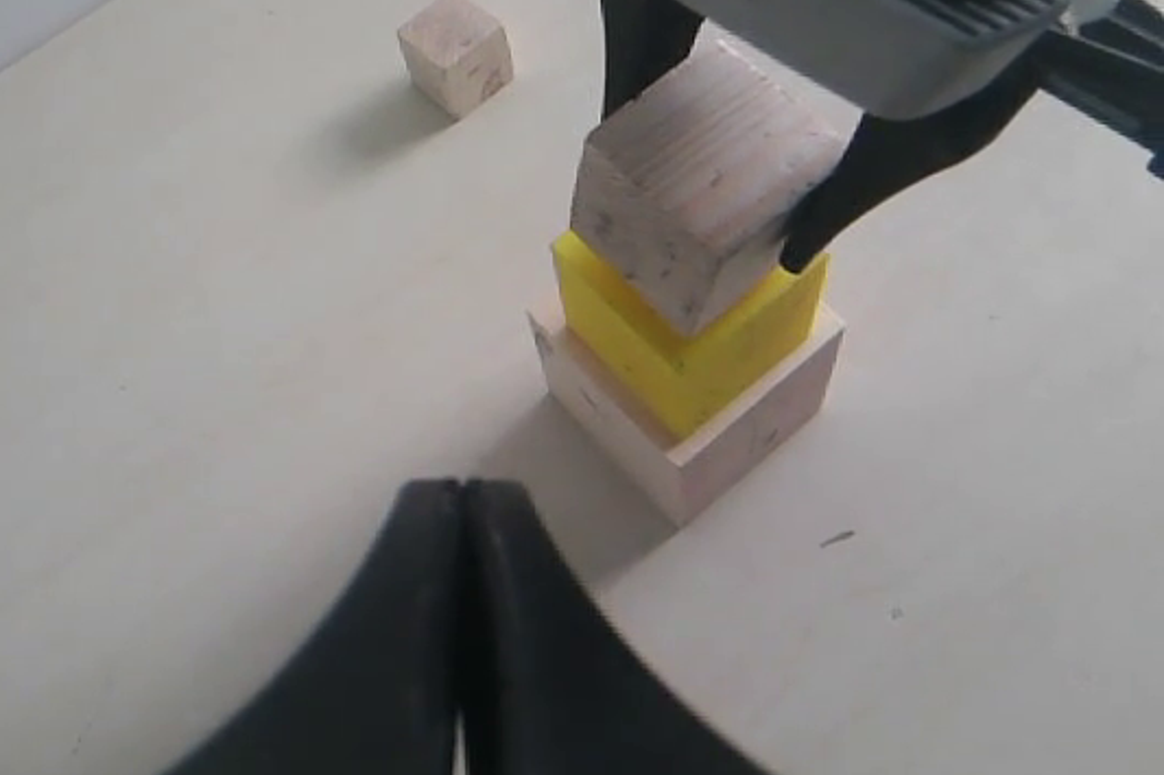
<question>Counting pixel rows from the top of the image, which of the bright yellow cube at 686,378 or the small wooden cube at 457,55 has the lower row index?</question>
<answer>the small wooden cube</answer>
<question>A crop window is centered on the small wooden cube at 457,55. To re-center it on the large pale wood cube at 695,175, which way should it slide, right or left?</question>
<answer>right</answer>
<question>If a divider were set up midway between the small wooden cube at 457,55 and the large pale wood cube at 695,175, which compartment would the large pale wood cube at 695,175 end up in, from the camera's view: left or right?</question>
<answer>right</answer>
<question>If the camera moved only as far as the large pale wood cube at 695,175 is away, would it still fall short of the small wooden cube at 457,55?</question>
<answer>yes</answer>
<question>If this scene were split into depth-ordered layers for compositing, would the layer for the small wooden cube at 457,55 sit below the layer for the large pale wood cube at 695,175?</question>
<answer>yes</answer>
